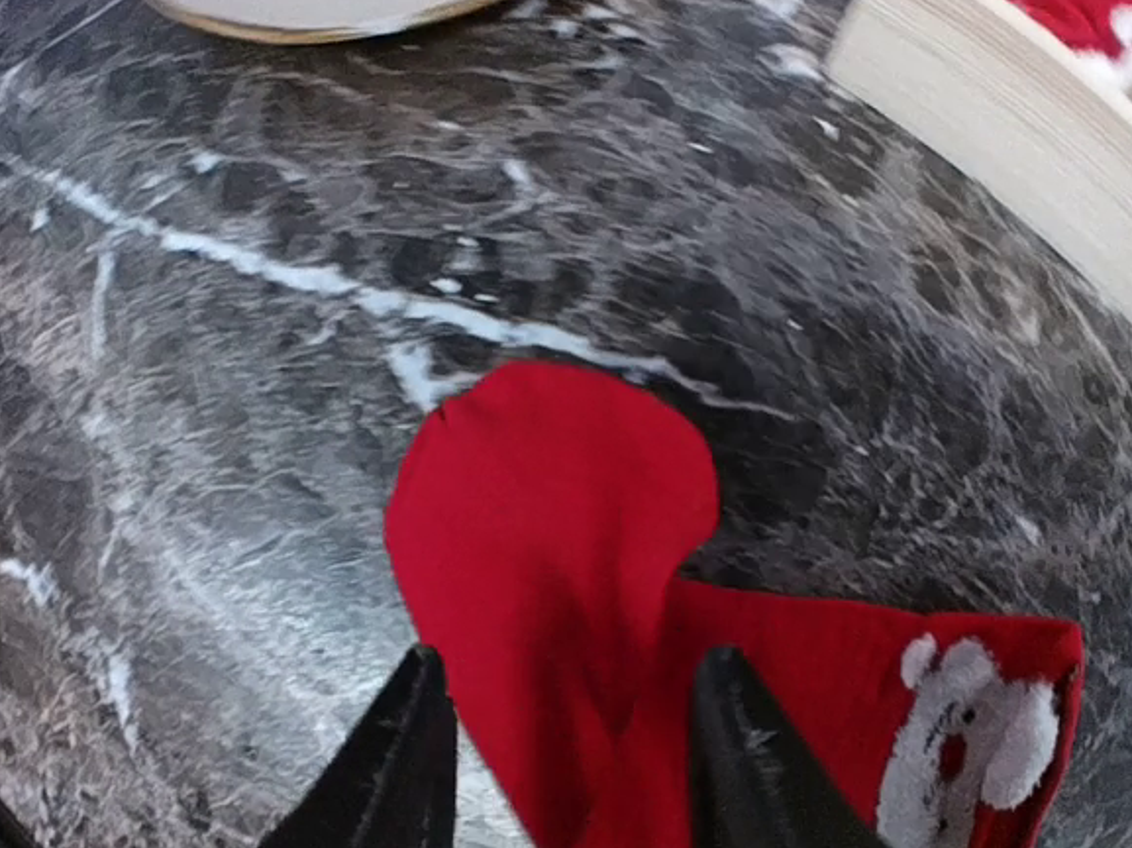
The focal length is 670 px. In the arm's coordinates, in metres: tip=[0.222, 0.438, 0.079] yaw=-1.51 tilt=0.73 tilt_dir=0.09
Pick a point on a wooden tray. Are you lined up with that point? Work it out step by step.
Wooden tray: pixel (1103, 169)
Going straight down, the gripper lands at: (583, 620)
Offset right in the picture: about 0.120 m
Offset up in the picture: about 0.097 m
Picture right, in the arm's axes = (cos(yaw), sin(yaw)) = (cos(-1.51), sin(-1.51)) = (0.061, -0.998)
Picture up, in the arm's axes = (-sin(yaw), cos(yaw)) = (0.998, 0.061)
Move = offset right * picture right + offset up * picture up = 0.120 * (0.061, -0.998) + 0.097 * (0.998, 0.061) = (0.104, -0.114) m
New position = tip + move = (0.222, 0.438) + (0.104, -0.114) = (0.326, 0.324) m
Length of the move = sqrt(0.104^2 + (-0.114)^2) = 0.154 m
Lined up (within 0.02 m)? 0.154 >= 0.02, so no
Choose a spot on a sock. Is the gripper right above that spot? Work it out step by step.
Sock: pixel (554, 501)
Going straight down, the gripper lands at: (583, 620)
Offset right in the picture: about -0.006 m
Offset up in the picture: about 0.025 m
Picture right, in the arm's axes = (cos(yaw), sin(yaw)) = (cos(-1.51), sin(-1.51)) = (0.061, -0.998)
Picture up, in the arm's axes = (-sin(yaw), cos(yaw)) = (0.998, 0.061)
Move = offset right * picture right + offset up * picture up = -0.006 * (0.061, -0.998) + 0.025 * (0.998, 0.061) = (0.025, 0.008) m
New position = tip + move = (0.222, 0.438) + (0.025, 0.008) = (0.247, 0.446) m
Length of the move = sqrt(0.025^2 + 0.008^2) = 0.026 m
Lined up (within 0.02 m)? 0.026 >= 0.02, so no
